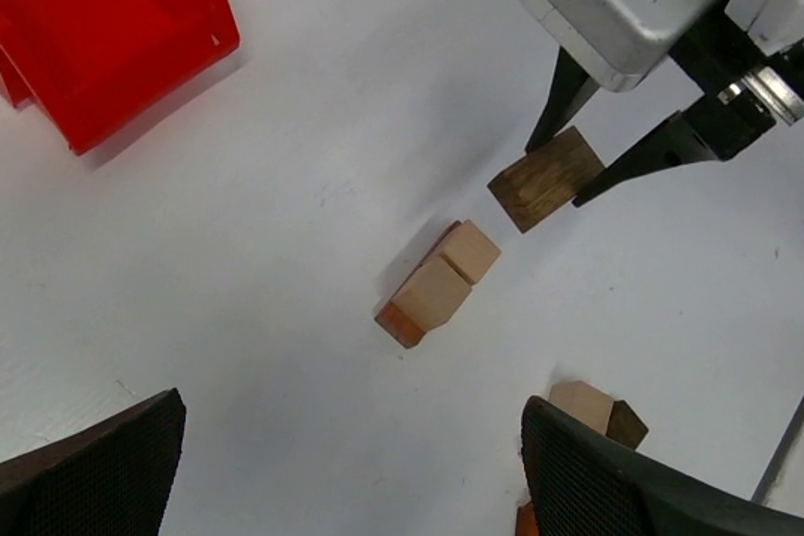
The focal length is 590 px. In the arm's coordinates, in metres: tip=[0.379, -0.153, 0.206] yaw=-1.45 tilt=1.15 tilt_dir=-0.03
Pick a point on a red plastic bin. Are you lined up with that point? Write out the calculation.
Red plastic bin: at (93, 47)
Spot straight below the gripper: (253, 445)
Offset right in the image ≈ -0.108 m
Offset up in the image ≈ 0.225 m
Image right, in the arm's axes = (cos(yaw), sin(yaw)) = (cos(-1.45), sin(-1.45)) = (0.121, -0.993)
Image up, in the arm's axes = (-sin(yaw), cos(yaw)) = (0.993, 0.121)
Move = offset right · image right + offset up · image up = -0.108 · (0.121, -0.993) + 0.225 · (0.993, 0.121) = (0.210, 0.134) m
New position = tip + move = (0.379, -0.153) + (0.210, 0.134) = (0.589, -0.019) m
Distance to move = √(0.210² + 0.134²) = 0.249 m
Lined up (within 0.02 m)? 0.249 ≥ 0.02, so no
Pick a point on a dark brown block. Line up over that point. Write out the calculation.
Dark brown block: at (545, 178)
Spot straight below the gripper: (253, 445)
Offset right in the image ≈ 0.114 m
Offset up in the image ≈ 0.120 m
Image right, in the arm's axes = (cos(yaw), sin(yaw)) = (cos(-1.45), sin(-1.45)) = (0.121, -0.993)
Image up, in the arm's axes = (-sin(yaw), cos(yaw)) = (0.993, 0.121)
Move = offset right · image right + offset up · image up = 0.114 · (0.121, -0.993) + 0.120 · (0.993, 0.121) = (0.133, -0.099) m
New position = tip + move = (0.379, -0.153) + (0.133, -0.099) = (0.512, -0.252) m
Distance to move = √(0.133² + (-0.099)²) = 0.166 m
Lined up before the move (within 0.02 m)? 0.166 ≥ 0.02, so no
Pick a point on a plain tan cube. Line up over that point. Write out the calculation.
Plain tan cube: at (436, 291)
Spot straight below the gripper: (253, 445)
Offset right in the image ≈ 0.095 m
Offset up in the image ≈ 0.088 m
Image right, in the arm's axes = (cos(yaw), sin(yaw)) = (cos(-1.45), sin(-1.45)) = (0.121, -0.993)
Image up, in the arm's axes = (-sin(yaw), cos(yaw)) = (0.993, 0.121)
Move = offset right · image right + offset up · image up = 0.095 · (0.121, -0.993) + 0.088 · (0.993, 0.121) = (0.099, -0.084) m
New position = tip + move = (0.379, -0.153) + (0.099, -0.084) = (0.478, -0.237) m
Distance to move = √(0.099² + (-0.084)²) = 0.130 m
Lined up before the move (within 0.02 m)? 0.130 ≥ 0.02, so no
